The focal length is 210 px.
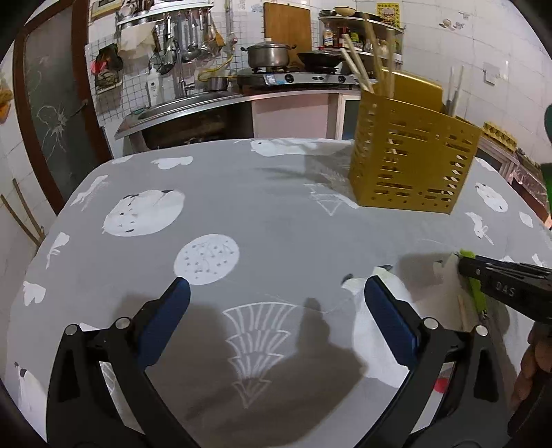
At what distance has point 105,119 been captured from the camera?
0.895 m

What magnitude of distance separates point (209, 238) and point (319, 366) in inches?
5.87

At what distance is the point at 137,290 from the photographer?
152mm

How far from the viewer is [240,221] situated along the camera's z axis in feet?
0.715

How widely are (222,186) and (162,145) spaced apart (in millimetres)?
769

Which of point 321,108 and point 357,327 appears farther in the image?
point 321,108

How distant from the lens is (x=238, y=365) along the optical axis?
0.378 ft

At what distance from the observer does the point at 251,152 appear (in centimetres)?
33.4

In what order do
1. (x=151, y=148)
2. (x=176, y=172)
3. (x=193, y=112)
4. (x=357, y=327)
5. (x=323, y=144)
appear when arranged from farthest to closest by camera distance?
(x=151, y=148)
(x=193, y=112)
(x=323, y=144)
(x=176, y=172)
(x=357, y=327)

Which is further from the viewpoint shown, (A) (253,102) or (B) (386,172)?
(A) (253,102)

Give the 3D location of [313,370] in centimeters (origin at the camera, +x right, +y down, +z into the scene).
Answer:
(2.5, 9.8, 11.2)

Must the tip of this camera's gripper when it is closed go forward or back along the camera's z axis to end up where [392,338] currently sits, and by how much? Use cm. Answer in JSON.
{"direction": "back", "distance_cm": 5.7}

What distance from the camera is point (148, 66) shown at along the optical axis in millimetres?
861

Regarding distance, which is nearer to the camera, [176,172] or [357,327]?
[357,327]

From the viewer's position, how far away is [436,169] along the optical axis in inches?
7.57

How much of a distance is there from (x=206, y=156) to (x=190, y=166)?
0.118 feet

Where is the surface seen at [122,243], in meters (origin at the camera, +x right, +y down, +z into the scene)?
(-0.170, 0.027, 0.191)

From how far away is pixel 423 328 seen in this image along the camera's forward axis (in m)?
0.061

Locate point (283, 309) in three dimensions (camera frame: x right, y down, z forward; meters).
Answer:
(0.006, 0.066, 0.148)

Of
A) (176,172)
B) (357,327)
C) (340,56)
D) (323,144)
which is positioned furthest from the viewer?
(340,56)

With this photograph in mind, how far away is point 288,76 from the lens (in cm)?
93.0

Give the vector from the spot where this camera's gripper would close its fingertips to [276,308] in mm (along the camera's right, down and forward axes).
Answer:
(0, 31, 18)

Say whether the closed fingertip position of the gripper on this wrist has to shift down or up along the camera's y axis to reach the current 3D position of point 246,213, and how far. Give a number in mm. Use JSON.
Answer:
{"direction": "up", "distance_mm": 41}

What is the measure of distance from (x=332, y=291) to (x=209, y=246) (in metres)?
0.117

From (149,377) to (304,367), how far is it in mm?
110

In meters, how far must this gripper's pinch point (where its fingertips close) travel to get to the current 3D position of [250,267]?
0.051

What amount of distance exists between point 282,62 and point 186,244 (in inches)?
47.07
